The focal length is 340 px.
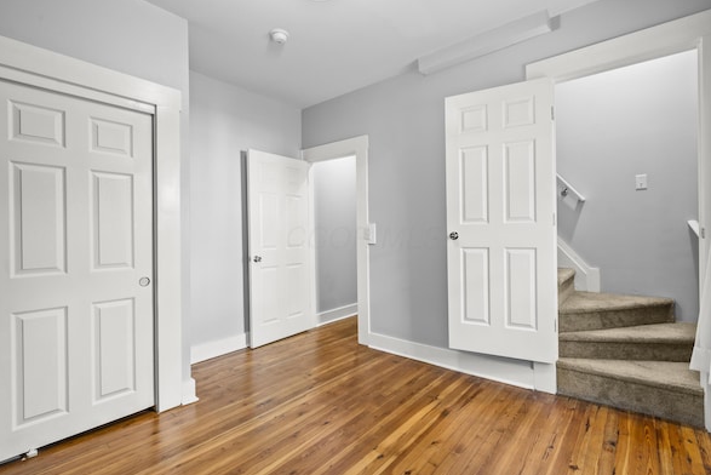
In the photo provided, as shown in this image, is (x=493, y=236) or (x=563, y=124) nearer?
(x=493, y=236)

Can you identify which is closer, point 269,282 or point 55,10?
point 55,10

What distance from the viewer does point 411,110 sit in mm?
3157

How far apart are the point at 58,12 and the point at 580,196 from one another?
4170 mm

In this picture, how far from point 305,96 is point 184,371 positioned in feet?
9.49

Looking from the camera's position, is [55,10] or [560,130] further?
[560,130]

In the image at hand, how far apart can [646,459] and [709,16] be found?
7.78 feet

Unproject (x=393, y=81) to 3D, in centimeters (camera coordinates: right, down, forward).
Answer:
(37, -150, 328)

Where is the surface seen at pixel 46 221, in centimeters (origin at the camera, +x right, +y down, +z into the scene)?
(-165, -9, 187)

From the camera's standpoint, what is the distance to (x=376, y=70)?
318cm

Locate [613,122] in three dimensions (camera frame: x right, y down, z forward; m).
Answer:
(2.42, -1.07, 3.13)

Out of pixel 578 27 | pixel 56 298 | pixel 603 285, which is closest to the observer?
pixel 56 298

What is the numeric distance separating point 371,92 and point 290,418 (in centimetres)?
297

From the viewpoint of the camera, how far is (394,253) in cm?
331

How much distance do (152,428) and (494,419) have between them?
2061 mm

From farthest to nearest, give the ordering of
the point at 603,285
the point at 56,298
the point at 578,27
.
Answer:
the point at 603,285 → the point at 578,27 → the point at 56,298

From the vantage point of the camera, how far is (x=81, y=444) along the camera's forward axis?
6.31ft

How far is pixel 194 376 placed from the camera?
2833mm

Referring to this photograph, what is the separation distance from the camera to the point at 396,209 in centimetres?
329

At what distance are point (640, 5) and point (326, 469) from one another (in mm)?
3208

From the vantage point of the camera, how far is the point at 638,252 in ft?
9.79

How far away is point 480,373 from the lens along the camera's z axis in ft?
8.89

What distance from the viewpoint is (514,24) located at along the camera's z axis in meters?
2.42
